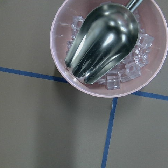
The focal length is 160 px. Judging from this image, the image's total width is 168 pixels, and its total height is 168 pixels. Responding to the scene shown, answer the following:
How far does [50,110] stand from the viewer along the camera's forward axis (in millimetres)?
372

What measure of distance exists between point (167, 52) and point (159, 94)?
9.4 centimetres

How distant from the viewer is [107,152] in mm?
367

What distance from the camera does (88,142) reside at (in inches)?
14.49

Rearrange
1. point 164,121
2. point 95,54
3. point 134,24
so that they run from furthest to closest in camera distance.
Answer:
point 164,121 > point 95,54 > point 134,24

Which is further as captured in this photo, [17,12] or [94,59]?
[17,12]

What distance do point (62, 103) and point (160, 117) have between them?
0.222 meters

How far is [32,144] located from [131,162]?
22.8 centimetres

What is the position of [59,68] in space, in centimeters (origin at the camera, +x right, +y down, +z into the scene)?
(-4.3, -2.7, 28.2)

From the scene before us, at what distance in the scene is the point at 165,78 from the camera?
36.8cm

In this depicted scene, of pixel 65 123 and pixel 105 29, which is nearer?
pixel 105 29

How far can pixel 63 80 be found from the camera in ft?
1.222

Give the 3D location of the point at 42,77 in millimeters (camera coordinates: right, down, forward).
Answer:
(-98, -15, 374)

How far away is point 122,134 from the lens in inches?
14.44

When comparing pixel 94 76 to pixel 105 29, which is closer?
pixel 105 29

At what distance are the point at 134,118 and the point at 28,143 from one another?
250 millimetres

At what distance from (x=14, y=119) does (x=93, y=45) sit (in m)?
0.249

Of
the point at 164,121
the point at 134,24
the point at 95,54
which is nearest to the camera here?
the point at 134,24

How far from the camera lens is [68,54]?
0.998ft

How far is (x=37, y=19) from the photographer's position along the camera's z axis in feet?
1.238

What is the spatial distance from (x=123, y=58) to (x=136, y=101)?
12.5cm

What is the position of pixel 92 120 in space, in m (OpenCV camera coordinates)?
(0.019, 0.082, 0.369)

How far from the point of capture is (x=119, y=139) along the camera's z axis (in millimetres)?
367
